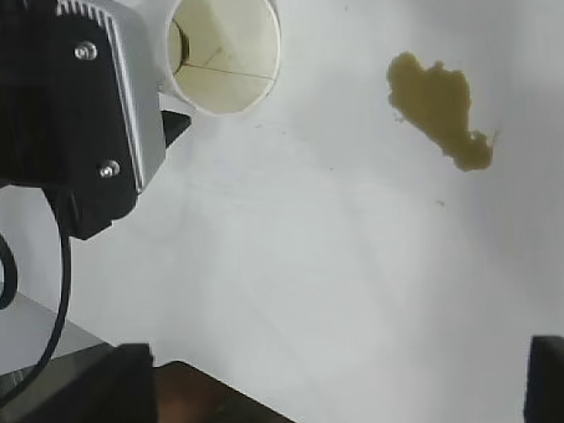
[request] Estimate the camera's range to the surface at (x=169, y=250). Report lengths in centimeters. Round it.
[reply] ~52 cm
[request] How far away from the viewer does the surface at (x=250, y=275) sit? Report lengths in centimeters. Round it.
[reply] ~46 cm
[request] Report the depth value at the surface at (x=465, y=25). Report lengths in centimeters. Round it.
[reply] ~33 cm
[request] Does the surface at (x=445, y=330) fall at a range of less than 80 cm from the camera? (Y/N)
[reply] Y
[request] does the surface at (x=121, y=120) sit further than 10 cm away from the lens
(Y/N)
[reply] Y
